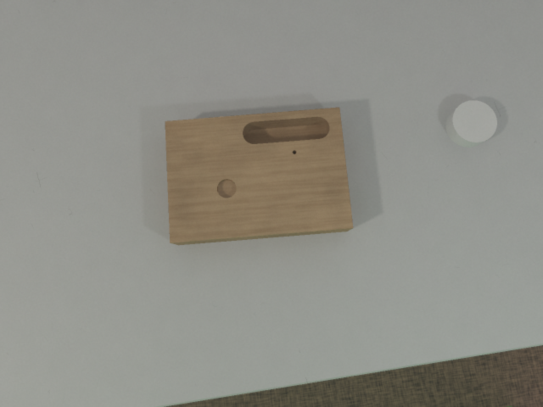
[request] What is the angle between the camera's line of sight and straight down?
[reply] 9 deg
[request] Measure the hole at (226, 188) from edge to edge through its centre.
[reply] 1.9 centimeters
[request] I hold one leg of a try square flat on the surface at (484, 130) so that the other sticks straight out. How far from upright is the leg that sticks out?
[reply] 0 deg
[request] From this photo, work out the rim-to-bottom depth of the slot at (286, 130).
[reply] 2.3 centimeters
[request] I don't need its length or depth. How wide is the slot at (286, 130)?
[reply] 2.3 centimeters
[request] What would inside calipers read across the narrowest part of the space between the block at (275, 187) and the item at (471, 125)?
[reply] 11.8 centimeters
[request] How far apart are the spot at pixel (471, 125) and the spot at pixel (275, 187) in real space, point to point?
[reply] 21.4 centimeters
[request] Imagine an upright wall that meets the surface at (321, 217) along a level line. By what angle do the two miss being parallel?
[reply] 90 deg
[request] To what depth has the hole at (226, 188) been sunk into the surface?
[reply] 0.5 centimeters
